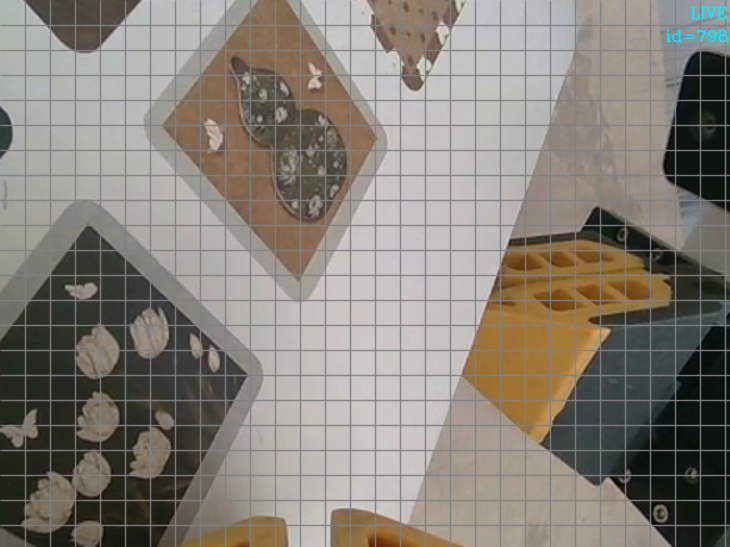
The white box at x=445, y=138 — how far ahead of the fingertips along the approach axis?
2.8 in.
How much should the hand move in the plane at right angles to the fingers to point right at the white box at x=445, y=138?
Right 1.2 in / up 1.5 in.
